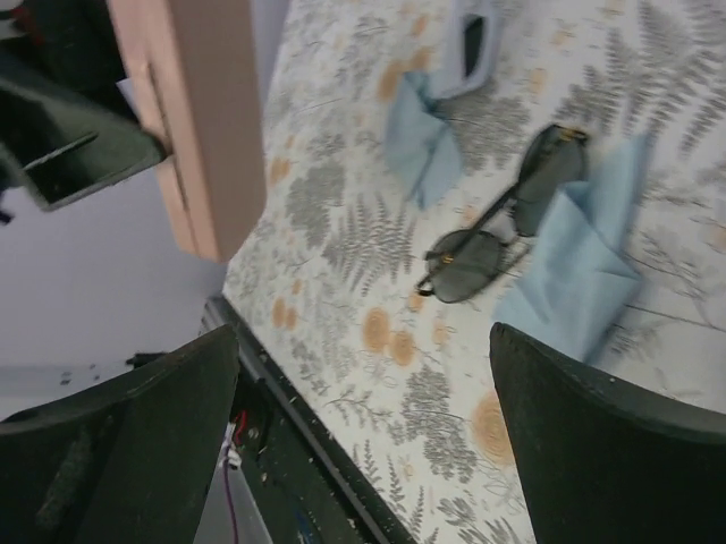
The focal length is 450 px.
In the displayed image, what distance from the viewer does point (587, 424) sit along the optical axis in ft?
0.274

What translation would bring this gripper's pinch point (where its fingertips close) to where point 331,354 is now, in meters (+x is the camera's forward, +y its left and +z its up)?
(0.293, 0.034, -0.058)

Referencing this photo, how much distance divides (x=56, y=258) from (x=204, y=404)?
0.770 m

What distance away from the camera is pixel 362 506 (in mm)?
369

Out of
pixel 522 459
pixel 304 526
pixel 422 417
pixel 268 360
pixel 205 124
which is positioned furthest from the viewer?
pixel 268 360

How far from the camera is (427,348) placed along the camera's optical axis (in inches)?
13.03

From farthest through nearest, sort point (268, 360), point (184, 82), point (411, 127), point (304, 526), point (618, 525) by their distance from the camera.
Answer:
point (268, 360), point (304, 526), point (411, 127), point (184, 82), point (618, 525)

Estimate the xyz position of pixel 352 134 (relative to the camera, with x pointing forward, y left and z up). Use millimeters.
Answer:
(474, 16, 152)

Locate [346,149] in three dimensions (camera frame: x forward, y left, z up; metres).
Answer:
(0.479, 0.023, 0.138)

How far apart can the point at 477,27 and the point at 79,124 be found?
272 mm

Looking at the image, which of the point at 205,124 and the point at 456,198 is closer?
the point at 205,124

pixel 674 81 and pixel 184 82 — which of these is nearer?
pixel 184 82

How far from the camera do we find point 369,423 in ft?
1.233

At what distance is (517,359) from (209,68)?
0.585ft

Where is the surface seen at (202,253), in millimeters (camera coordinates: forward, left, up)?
(253, 94, 13)

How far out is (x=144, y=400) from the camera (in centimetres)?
8.6

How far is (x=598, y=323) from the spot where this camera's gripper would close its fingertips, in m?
0.126

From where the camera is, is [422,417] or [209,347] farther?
[422,417]

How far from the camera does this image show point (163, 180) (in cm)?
22.6

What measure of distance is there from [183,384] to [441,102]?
1.049 ft

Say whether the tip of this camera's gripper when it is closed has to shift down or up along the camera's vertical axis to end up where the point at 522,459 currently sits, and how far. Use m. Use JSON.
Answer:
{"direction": "down", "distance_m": 0.030}

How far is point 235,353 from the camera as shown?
143mm

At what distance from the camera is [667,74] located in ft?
0.709

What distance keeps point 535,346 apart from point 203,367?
0.285ft

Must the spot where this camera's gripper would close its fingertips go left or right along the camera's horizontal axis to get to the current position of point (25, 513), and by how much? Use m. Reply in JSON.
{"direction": "left", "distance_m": 0.044}

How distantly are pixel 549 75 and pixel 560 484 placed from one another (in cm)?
25.7

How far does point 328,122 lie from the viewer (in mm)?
527
